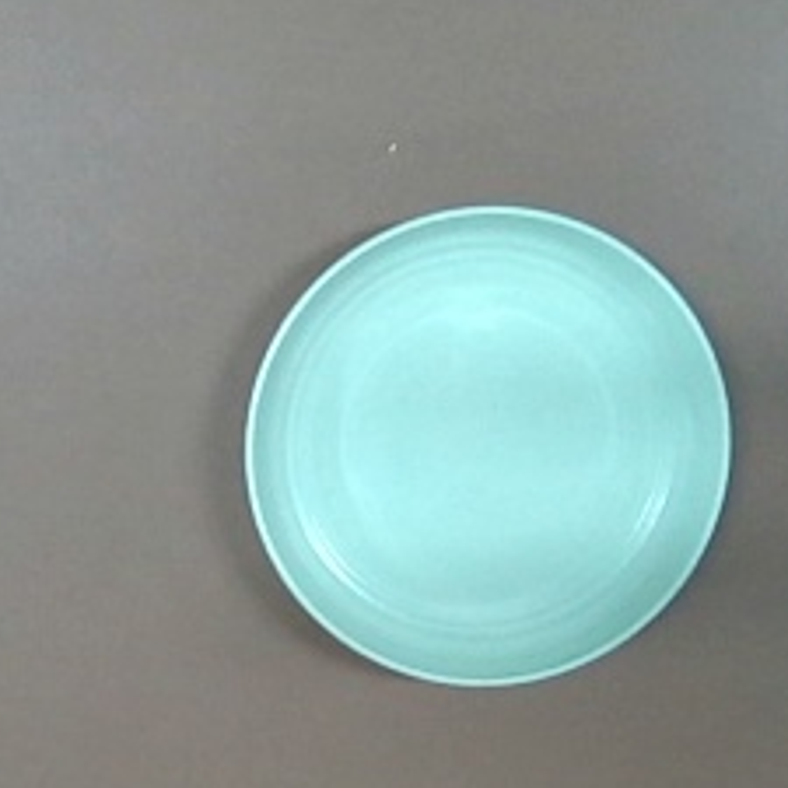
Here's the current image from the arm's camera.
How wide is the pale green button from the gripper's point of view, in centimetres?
Around 18.0 centimetres across.
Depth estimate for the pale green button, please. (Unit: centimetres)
Close to 52.7 centimetres.
